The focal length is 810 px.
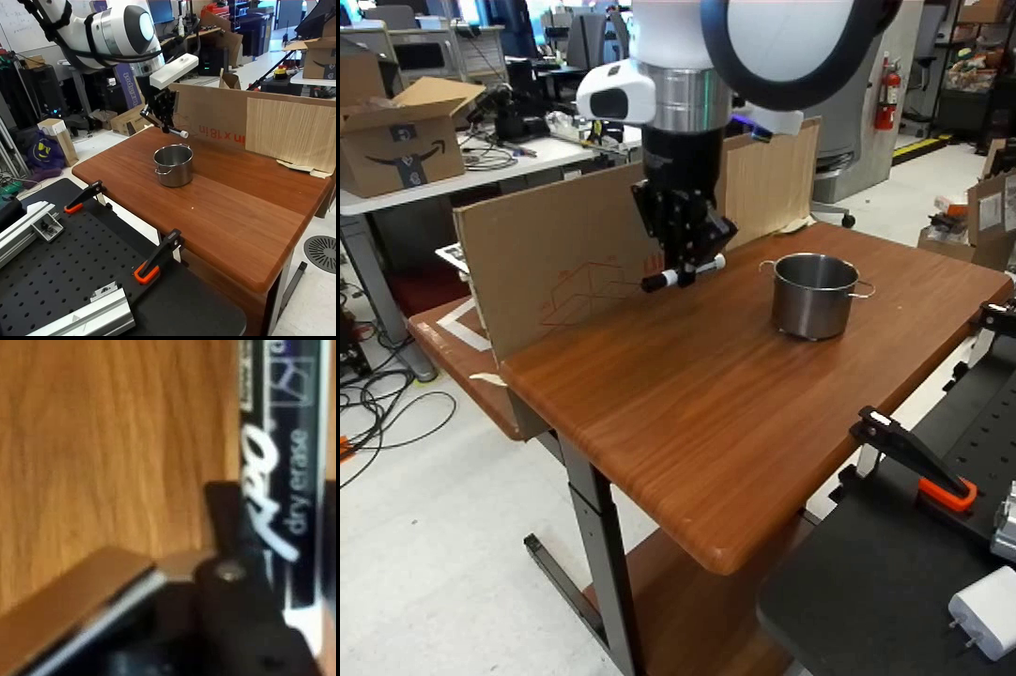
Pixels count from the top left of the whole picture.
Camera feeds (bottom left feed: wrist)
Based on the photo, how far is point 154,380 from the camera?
232mm

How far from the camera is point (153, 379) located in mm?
232

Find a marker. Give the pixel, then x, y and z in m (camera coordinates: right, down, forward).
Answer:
[285,368], at (0.022, -0.027, 0.152)

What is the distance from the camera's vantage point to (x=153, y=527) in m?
0.247

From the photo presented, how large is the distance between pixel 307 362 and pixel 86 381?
98 millimetres

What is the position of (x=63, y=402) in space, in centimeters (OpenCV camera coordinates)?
(-3.1, -3.2, 23.8)

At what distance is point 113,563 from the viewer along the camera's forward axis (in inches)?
5.16

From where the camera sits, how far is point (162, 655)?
12.4 cm

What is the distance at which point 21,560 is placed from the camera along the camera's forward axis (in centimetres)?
25.7

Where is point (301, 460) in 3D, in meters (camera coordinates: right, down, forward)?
(0.026, -0.009, 0.158)

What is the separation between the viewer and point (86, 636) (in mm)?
113

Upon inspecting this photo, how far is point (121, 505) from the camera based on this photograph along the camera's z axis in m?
0.246

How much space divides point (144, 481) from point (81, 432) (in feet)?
0.079
